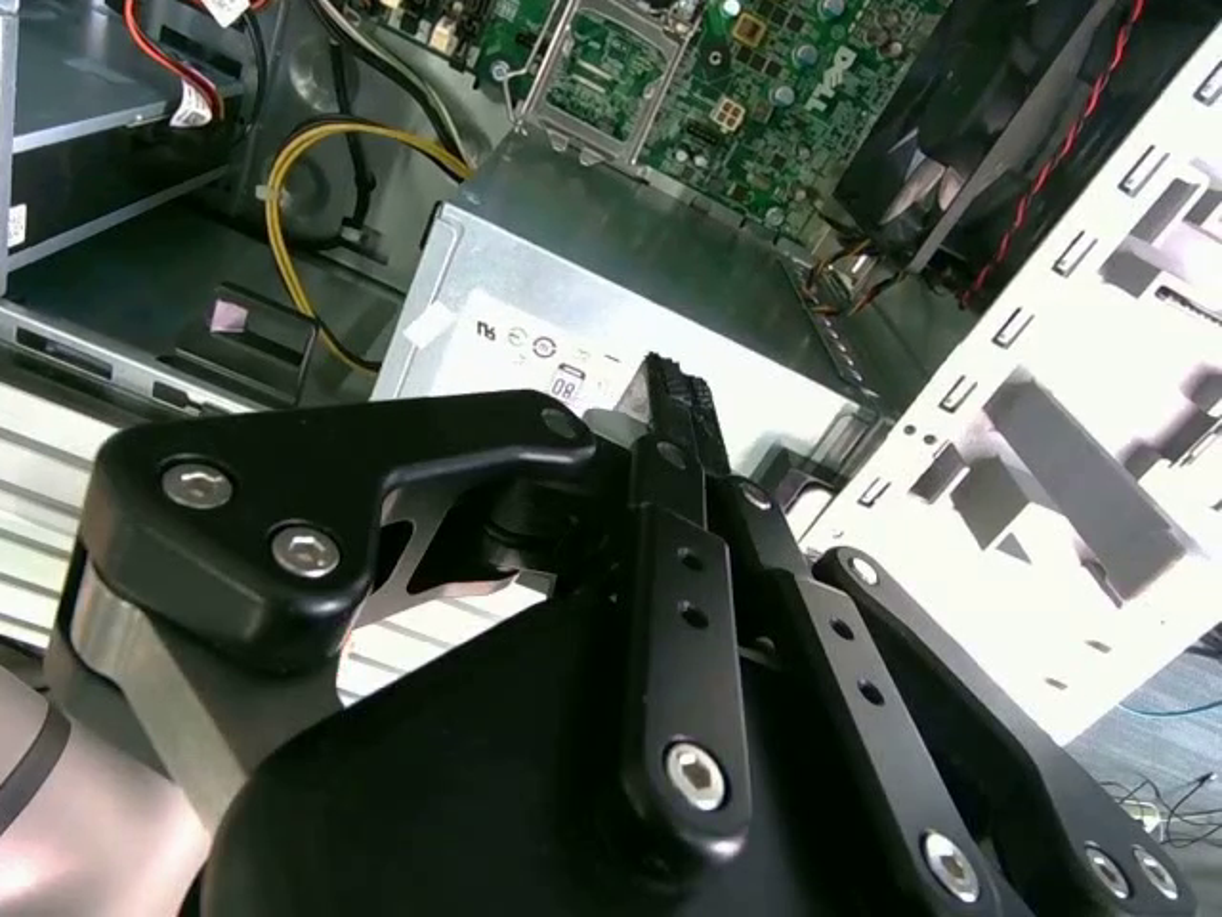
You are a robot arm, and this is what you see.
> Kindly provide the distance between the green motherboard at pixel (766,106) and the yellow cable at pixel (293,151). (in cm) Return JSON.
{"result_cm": 18.6}
